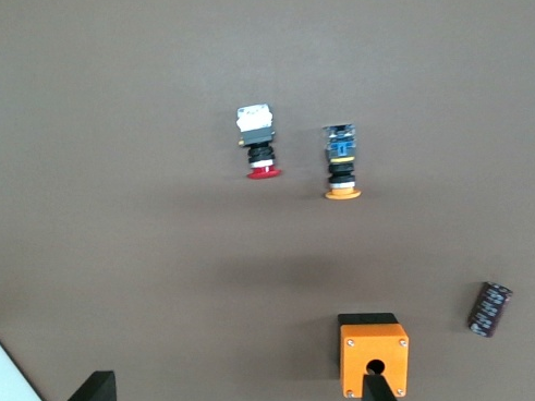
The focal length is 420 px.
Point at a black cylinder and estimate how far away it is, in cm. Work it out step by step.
Pixel: (488, 310)
Edge pixels: (475, 334), (499, 285)
Size in the image = sqrt((499 - 475)^2 + (334 - 285)^2) = 55 px
Physical size: about 6.6 cm
Distance from the camera = focal length * physical size / size in the image = 420 * 6.6 / 55 = 50.4 cm
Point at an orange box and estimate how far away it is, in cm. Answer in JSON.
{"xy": [373, 351], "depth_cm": 47.7}
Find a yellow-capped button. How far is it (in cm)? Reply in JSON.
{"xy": [339, 163], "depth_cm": 45.7}
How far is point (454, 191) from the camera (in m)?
0.491
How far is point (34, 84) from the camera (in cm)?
47.5
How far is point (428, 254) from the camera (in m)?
0.511
